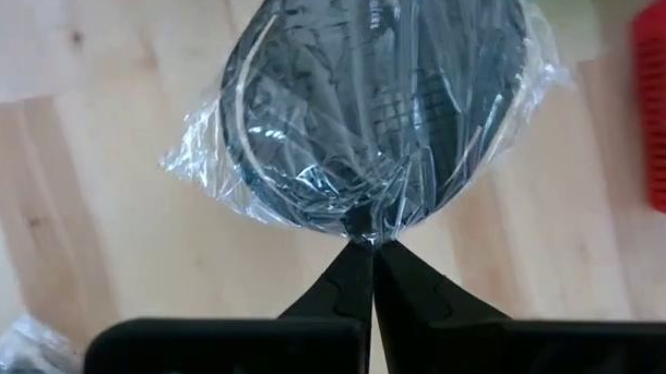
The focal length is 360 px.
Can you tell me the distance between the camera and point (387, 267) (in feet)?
0.270

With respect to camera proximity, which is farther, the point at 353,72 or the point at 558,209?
the point at 558,209

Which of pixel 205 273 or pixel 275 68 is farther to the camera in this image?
pixel 205 273

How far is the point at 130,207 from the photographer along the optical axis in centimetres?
18.2

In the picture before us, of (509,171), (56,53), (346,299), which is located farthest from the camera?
(509,171)

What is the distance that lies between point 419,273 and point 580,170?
0.660 ft

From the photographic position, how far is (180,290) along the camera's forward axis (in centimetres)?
18.6

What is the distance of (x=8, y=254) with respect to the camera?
6.84 inches

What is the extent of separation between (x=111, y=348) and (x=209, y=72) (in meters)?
0.174

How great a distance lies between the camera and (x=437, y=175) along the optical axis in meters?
0.096

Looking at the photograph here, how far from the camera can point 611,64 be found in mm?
223

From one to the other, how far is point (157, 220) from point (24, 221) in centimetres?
6.1

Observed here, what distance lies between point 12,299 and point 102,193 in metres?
0.065

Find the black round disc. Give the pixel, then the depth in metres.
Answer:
(370, 97), 0.096 metres

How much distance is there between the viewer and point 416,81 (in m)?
0.096

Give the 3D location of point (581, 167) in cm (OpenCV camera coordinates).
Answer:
(15.7, -1.2, 22.0)

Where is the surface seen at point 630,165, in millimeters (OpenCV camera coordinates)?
(193, -14, 226)

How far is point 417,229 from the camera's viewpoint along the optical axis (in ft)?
0.672
